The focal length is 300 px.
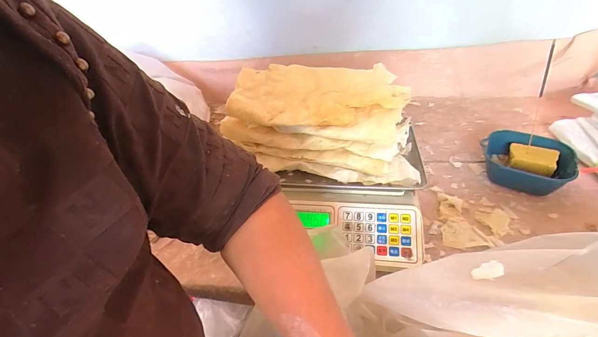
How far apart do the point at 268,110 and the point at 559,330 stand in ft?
1.419

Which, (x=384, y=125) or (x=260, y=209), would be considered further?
(x=384, y=125)

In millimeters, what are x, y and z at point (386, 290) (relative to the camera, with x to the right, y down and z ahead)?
(101, 141, 345)

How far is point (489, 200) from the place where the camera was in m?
0.568

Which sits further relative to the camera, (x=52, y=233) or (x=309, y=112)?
(x=309, y=112)

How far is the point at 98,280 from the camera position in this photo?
13.5 cm

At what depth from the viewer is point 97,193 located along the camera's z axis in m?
0.143

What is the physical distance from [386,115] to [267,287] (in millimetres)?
331

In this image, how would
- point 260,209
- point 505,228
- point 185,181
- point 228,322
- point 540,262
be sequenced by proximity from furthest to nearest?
1. point 228,322
2. point 505,228
3. point 540,262
4. point 260,209
5. point 185,181

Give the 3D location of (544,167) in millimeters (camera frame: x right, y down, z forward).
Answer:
(465, -2, 565)

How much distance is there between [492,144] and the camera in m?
0.641

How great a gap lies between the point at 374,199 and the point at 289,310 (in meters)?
0.297

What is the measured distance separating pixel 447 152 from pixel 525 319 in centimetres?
47.7

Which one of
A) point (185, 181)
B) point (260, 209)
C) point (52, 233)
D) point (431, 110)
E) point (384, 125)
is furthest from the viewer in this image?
point (431, 110)

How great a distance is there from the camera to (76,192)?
0.139 metres

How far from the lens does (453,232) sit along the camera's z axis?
1.712 ft

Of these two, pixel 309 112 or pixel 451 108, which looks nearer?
pixel 309 112

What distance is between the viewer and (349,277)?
1.182 ft

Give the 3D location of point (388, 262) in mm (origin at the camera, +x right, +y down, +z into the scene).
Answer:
(135, 142, 452)

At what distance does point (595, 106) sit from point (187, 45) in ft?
3.461

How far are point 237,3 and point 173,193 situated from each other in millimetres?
698

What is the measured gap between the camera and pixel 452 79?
837mm

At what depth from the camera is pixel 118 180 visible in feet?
0.479
